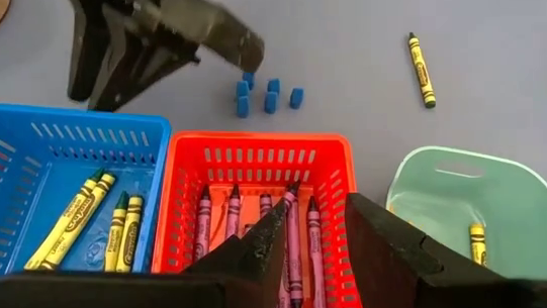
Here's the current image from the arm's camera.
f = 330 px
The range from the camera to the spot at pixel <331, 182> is twenty-two centimetres.
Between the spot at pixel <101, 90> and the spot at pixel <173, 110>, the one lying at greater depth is the spot at pixel <173, 110>.
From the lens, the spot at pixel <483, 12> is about thirty-six centimetres away.
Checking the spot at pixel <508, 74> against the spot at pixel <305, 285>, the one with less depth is the spot at pixel <305, 285>.
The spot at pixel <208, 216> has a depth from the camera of twenty-three centimetres.
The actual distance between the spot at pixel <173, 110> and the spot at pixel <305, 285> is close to seventeen centimetres.
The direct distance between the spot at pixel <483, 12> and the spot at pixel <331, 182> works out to thirty centimetres.
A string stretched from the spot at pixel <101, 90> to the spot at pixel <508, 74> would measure thirty-seven centimetres.
